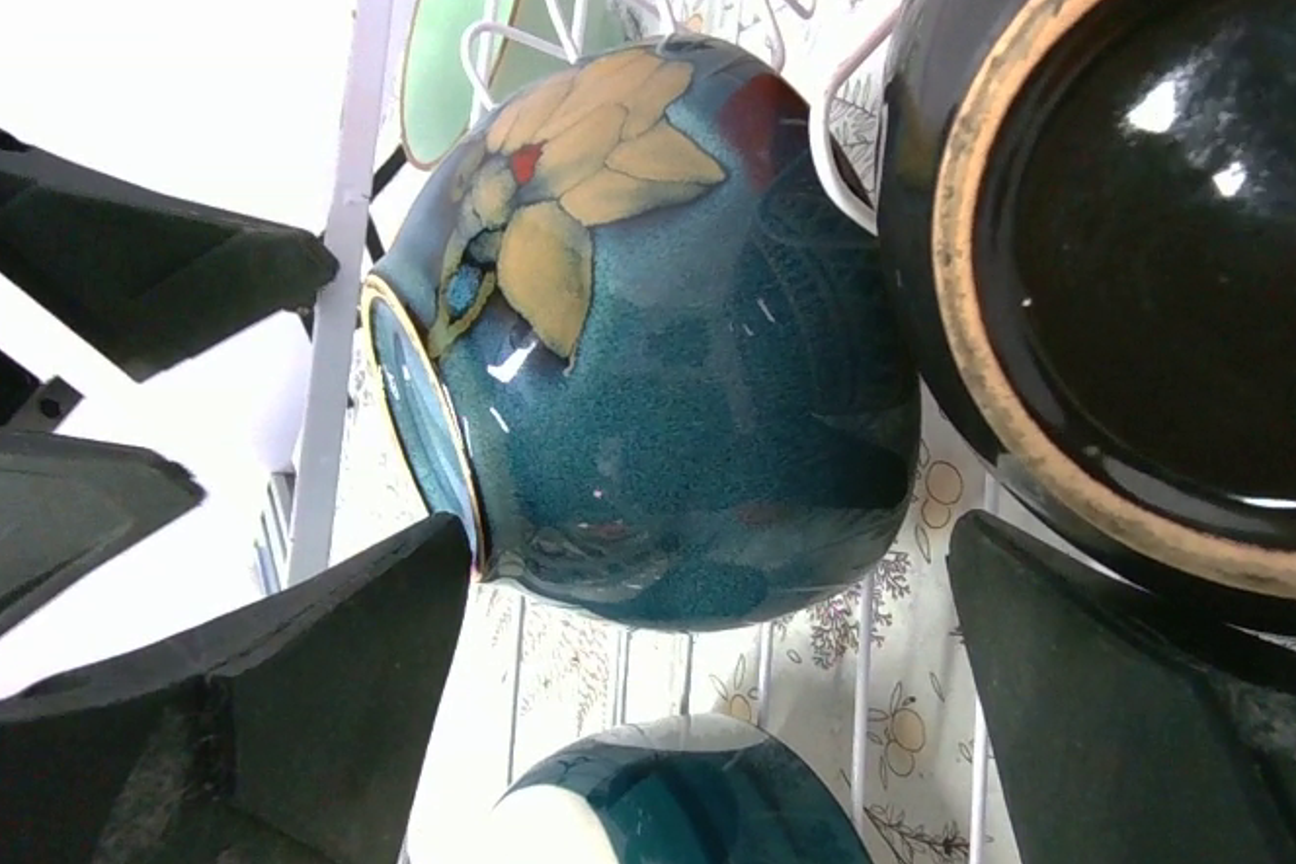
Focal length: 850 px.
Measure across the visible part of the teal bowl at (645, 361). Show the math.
Real size ≈ 9.9 cm
Edge pixels: (543, 80), (738, 625)
Apparent size = sqrt((738 - 543)^2 + (625 - 80)^2) = 579 px
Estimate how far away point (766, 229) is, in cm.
12.5
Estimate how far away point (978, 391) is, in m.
0.079
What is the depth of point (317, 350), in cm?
21.9
